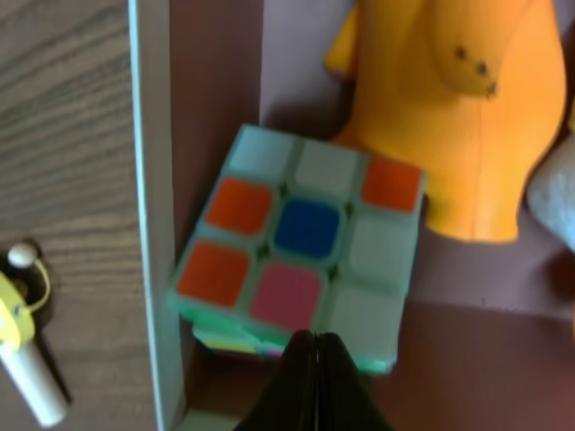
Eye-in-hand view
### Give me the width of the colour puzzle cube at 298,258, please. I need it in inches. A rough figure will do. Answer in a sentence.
Edge to edge, the colour puzzle cube at 298,258 spans 2 inches.

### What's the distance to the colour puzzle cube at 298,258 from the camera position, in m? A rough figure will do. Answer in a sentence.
From the viewpoint of this photo, the colour puzzle cube at 298,258 is 0.11 metres away.

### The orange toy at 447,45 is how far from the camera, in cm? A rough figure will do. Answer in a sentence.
The distance from the camera to the orange toy at 447,45 is 10 centimetres.

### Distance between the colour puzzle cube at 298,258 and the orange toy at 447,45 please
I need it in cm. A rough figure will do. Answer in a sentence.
The distance of the colour puzzle cube at 298,258 from the orange toy at 447,45 is about 6 centimetres.

